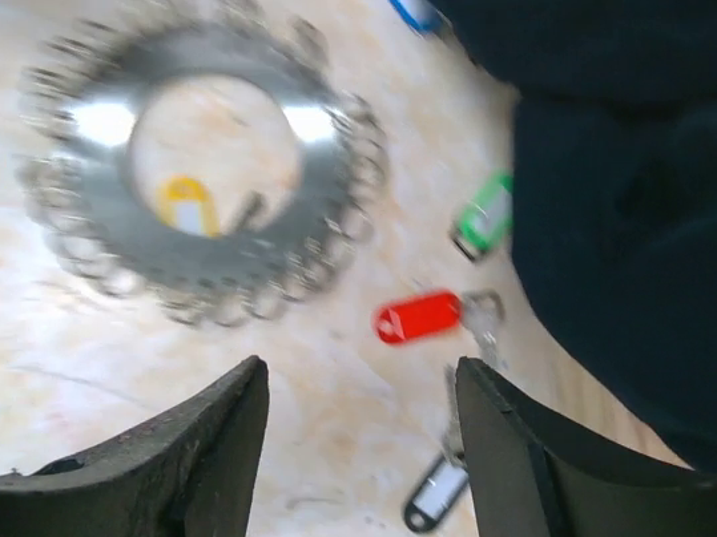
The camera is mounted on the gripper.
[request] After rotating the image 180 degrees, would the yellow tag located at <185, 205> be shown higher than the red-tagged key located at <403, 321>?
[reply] no
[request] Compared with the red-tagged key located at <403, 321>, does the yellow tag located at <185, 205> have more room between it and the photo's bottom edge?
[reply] yes
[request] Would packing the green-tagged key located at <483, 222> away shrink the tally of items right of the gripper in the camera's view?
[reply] yes
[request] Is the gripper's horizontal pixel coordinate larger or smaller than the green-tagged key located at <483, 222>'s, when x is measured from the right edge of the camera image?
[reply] larger
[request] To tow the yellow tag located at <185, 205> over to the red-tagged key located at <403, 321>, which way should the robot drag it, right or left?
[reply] right
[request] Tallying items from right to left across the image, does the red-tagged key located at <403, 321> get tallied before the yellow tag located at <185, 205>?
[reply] yes
